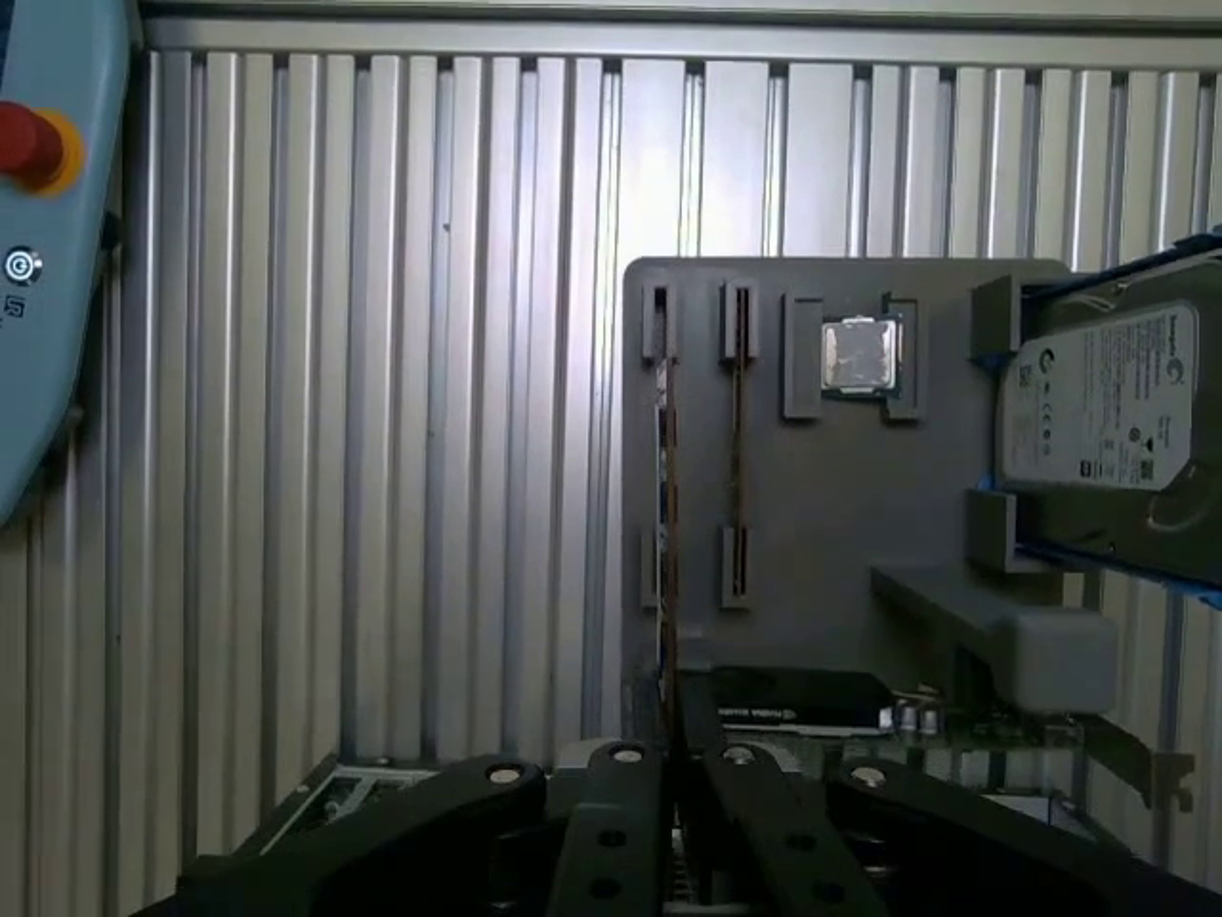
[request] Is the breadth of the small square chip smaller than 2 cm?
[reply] No.
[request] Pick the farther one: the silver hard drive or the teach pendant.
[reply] The teach pendant.
